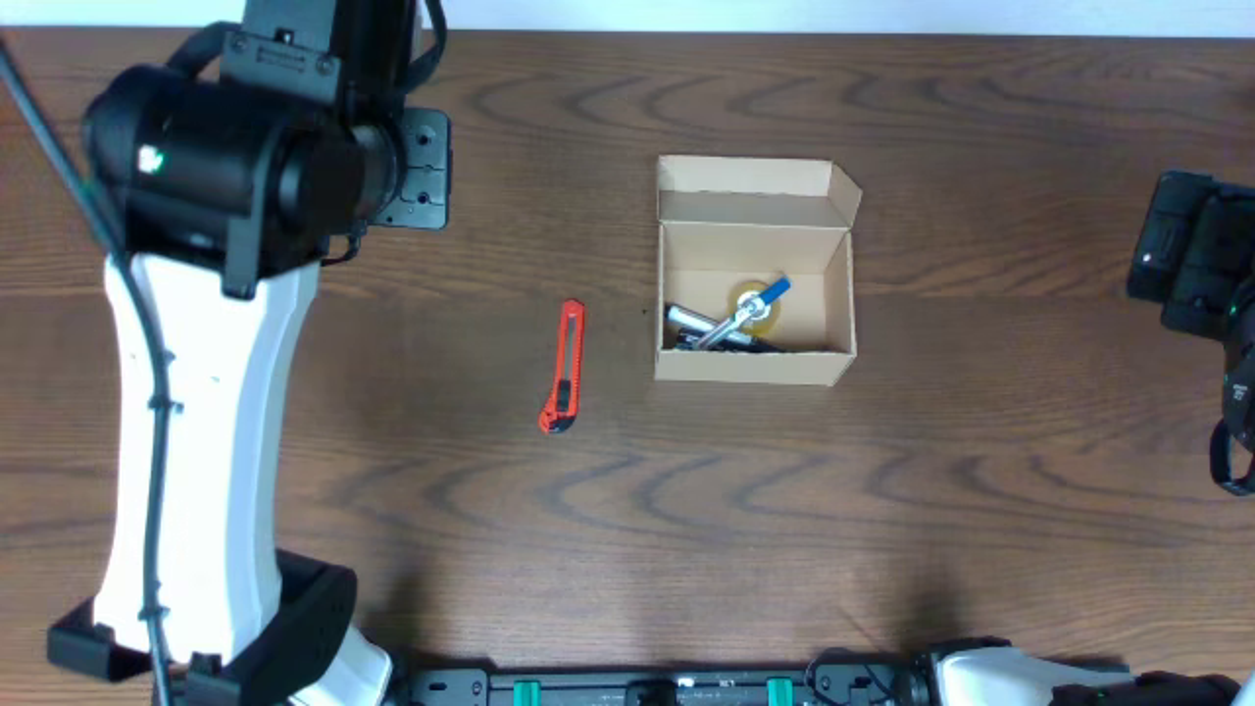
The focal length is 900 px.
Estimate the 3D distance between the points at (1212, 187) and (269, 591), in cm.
47.8
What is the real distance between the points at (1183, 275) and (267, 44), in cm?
42.3
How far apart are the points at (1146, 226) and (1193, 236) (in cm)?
2.9
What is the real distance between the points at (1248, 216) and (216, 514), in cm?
46.2
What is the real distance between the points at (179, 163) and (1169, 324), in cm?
44.2
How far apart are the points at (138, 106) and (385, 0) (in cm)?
11.6
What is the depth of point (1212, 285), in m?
0.417
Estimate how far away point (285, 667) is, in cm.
42.4
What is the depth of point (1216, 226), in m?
0.406
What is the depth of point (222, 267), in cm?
32.7
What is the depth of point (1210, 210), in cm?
40.4
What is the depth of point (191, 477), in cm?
35.8
